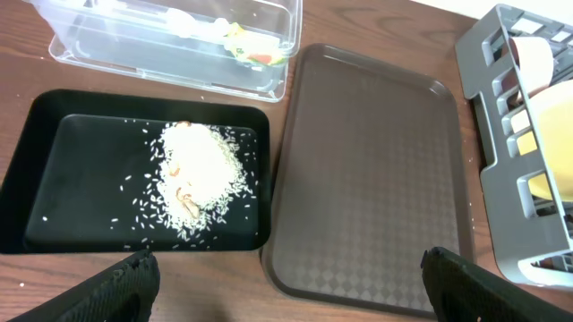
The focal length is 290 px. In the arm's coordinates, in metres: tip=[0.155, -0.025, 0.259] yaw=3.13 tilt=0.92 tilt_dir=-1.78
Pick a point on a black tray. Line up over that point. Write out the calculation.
Black tray: at (37, 179)
Spot straight below the gripper: (227, 287)
Offset right in the image ≈ -0.221 m
Offset up in the image ≈ 0.106 m
Image right, in the arm's axes = (cos(yaw), sin(yaw)) = (cos(3.13), sin(3.13)) = (-1.000, 0.012)
Image up, in the arm's axes = (-sin(yaw), cos(yaw)) = (-0.012, -1.000)
Move = offset right * image right + offset up * image up = -0.221 * (-1.000, 0.012) + 0.106 * (-0.012, -1.000) = (0.220, -0.109) m
Target = tip + move = (0.155, -0.025) + (0.220, -0.109) = (0.375, -0.134) m
Length of the move = sqrt(0.220^2 + (-0.109)^2) = 0.246 m
Lined up before moving (within 0.02 m)? 0.246 >= 0.02, so no
